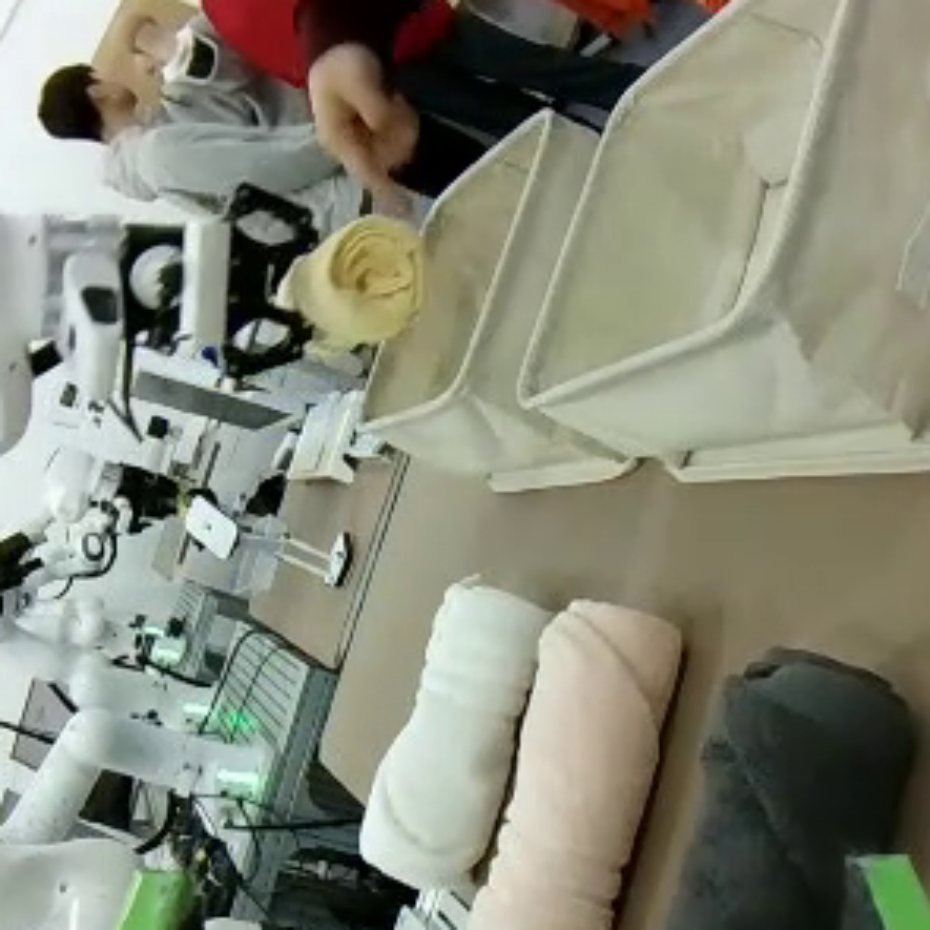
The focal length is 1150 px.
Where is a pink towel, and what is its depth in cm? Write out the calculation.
Location: (540, 915)
Edge pixels: (516, 785), (642, 817)
Size in the image = √((642 - 516)² + (817 - 785)²) = 130 px
Actual size ≈ 6.9 cm
Depth = focal length · actual size / size in the image = 1150 · 6.9 / 130 = 61.0 cm
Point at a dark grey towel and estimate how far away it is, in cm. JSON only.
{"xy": [808, 755], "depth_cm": 41.8}
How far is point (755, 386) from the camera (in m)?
0.48
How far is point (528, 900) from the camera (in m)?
0.59
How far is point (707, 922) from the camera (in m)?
0.43
